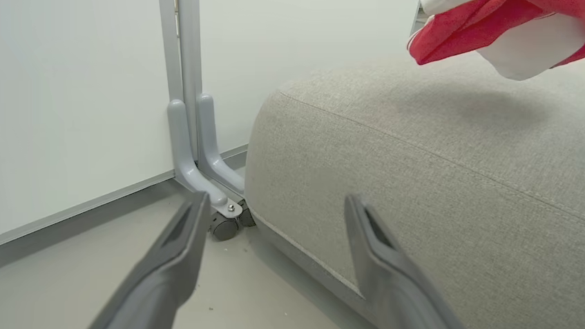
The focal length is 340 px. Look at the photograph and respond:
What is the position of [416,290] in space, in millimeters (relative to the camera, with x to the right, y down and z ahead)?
(27, 27, 73)

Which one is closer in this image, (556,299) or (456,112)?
(556,299)

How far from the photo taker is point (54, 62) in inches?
19.32

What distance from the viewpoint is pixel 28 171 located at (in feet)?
1.687

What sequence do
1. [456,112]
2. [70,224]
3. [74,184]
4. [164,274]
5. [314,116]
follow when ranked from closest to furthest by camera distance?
[164,274] → [456,112] → [314,116] → [74,184] → [70,224]

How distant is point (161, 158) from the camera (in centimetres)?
70.3

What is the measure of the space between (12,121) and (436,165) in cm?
58.4

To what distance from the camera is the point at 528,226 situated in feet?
1.034

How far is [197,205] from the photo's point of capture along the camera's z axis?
9.6 centimetres

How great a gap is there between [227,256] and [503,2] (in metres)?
0.548

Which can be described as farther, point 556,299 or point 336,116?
point 336,116

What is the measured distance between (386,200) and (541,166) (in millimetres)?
148

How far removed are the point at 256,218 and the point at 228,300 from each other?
0.144m

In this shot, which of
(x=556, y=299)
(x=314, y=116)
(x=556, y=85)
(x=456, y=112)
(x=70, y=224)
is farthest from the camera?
(x=70, y=224)

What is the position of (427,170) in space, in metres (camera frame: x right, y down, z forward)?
(0.143, 0.006, 0.369)

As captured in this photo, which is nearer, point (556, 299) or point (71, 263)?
point (556, 299)

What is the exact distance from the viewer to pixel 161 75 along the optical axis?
0.635m

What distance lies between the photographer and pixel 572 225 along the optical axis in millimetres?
302

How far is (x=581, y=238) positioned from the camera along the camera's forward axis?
0.973 feet

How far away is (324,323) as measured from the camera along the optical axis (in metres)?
0.535

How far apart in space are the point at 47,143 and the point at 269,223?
0.388 m

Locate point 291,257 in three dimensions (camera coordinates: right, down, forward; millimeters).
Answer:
(0, 155, 555)

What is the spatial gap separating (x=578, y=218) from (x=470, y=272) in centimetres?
10.2
